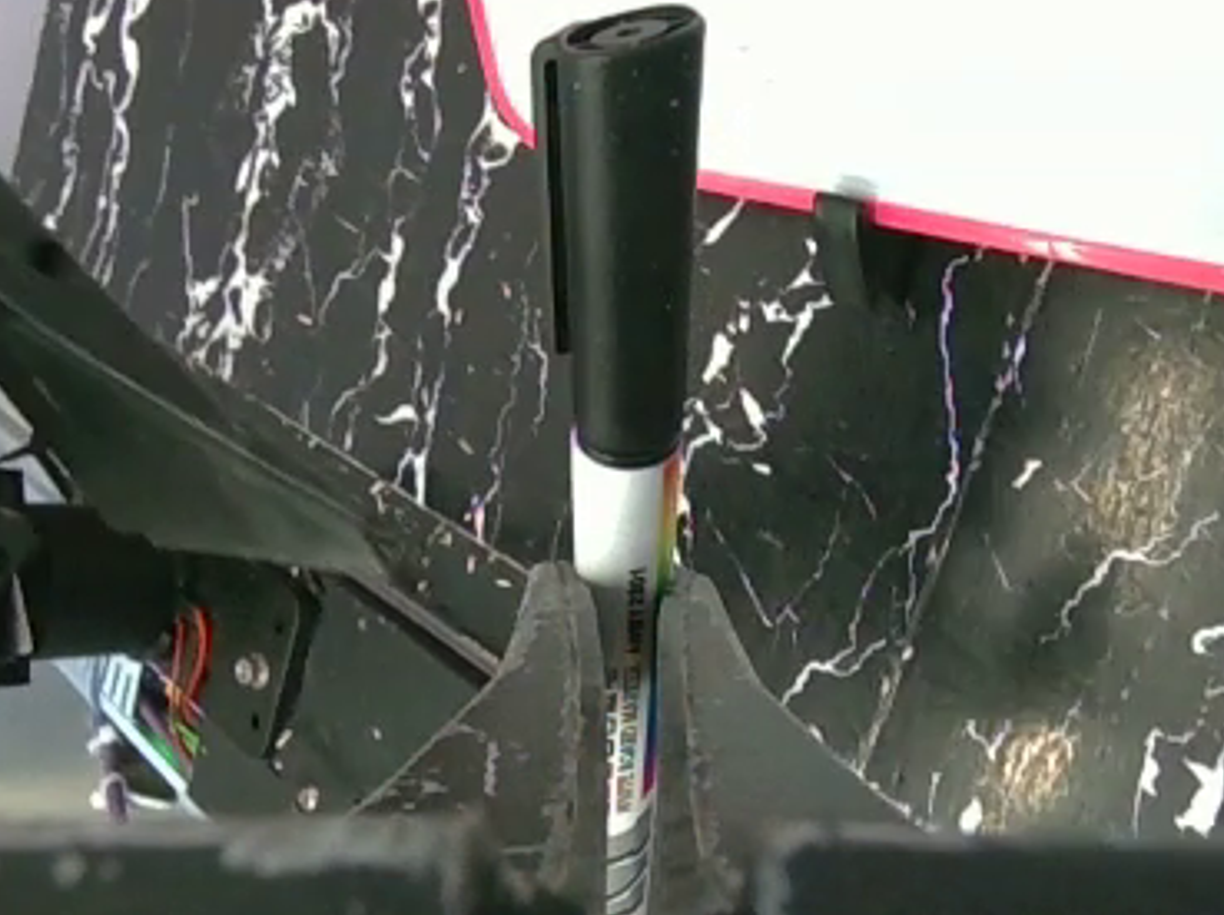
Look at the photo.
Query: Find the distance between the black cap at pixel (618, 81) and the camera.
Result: That's 4.2 in.
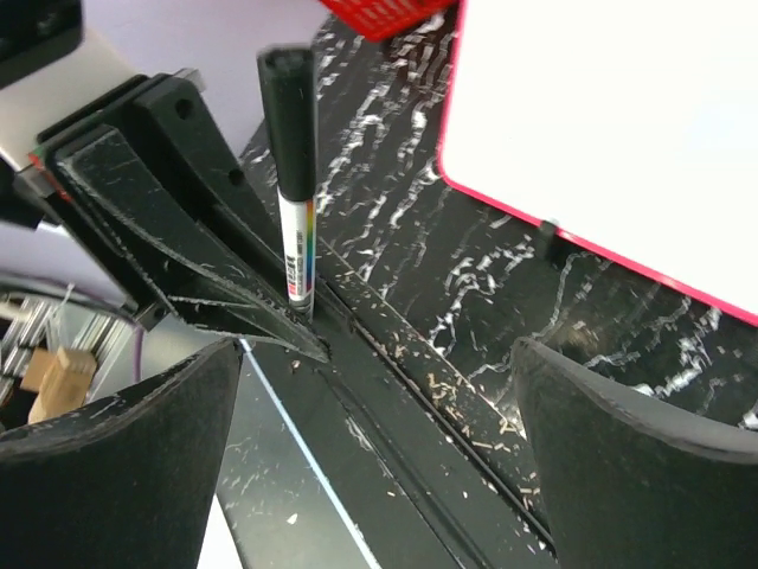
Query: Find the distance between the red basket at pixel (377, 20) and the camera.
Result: That's 21.9 in.
